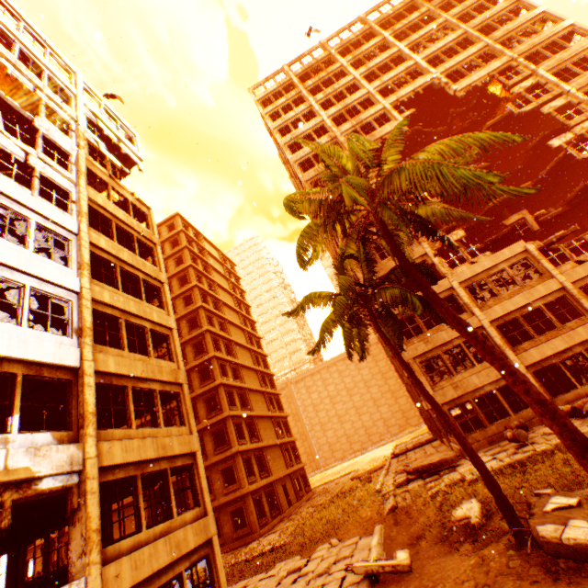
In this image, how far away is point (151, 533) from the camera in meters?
8.99

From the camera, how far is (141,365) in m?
11.9

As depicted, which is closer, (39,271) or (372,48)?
(39,271)

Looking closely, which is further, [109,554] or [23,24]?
[23,24]

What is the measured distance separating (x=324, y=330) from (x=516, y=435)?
10452 mm

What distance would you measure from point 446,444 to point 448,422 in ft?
59.9

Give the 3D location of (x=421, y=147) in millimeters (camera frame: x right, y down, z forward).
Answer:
(12788, -14727, 29547)

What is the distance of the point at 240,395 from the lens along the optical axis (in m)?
32.6

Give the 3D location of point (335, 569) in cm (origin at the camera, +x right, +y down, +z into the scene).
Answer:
(157, 1035, 1106)

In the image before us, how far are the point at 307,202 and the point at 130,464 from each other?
10.5 m

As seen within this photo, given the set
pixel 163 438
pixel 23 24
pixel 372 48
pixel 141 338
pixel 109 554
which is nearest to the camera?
pixel 109 554

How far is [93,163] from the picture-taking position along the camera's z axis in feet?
52.9

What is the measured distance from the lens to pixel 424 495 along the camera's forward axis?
12570mm

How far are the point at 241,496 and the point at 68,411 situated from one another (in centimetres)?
2046

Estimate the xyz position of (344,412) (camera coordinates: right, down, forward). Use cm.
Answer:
(1034, 2456, 6069)

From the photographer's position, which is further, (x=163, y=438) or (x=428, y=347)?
(x=428, y=347)

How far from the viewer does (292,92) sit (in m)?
32.7

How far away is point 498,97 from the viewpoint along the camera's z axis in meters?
27.9

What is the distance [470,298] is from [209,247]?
36.6 metres

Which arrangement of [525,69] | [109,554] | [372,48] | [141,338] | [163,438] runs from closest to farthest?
1. [109,554]
2. [163,438]
3. [141,338]
4. [525,69]
5. [372,48]

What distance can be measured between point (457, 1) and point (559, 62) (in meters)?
13.9

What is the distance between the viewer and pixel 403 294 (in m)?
8.92

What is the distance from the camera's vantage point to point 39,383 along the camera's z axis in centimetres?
983
